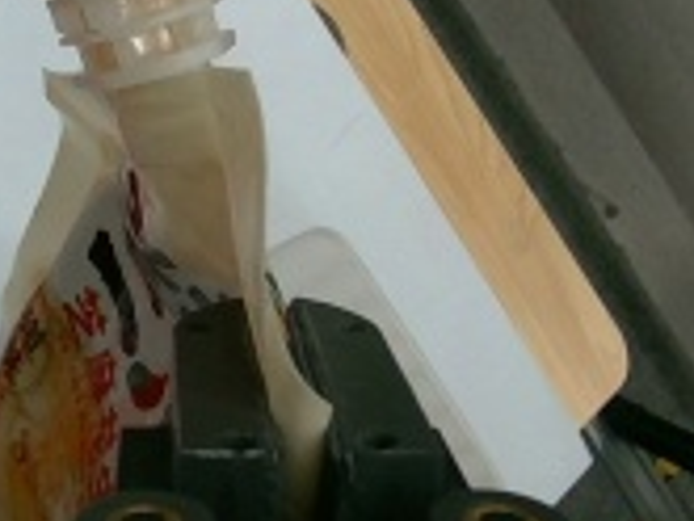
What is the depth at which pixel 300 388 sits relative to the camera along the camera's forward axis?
8.6 cm

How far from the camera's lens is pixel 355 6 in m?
0.51

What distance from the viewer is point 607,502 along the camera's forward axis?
1378mm

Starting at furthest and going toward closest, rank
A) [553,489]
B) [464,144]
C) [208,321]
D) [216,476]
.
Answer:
[464,144], [553,489], [208,321], [216,476]

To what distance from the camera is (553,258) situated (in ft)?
1.75

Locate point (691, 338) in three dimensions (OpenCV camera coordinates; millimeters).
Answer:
(545, 129, 1584)

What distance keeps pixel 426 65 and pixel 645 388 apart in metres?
1.08

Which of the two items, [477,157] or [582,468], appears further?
[477,157]

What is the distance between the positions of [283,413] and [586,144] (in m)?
1.57

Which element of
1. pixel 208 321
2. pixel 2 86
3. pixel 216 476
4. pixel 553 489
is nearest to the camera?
pixel 216 476

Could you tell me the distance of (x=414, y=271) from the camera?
44.3cm

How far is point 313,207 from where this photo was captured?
0.42 meters

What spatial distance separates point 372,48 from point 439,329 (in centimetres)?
16.3

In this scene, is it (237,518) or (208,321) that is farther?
(208,321)

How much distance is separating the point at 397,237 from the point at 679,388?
1.21 m

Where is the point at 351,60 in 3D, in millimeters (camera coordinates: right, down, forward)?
(0, -105, 495)

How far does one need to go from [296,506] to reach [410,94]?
1.457 feet

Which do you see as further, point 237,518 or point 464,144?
point 464,144

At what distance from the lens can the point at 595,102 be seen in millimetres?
1644

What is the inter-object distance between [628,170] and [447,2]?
0.42 metres

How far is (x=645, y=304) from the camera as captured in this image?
5.072 feet

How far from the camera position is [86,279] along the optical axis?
134 millimetres

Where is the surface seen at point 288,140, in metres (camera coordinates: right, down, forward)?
(-0.028, -0.055, 0.424)
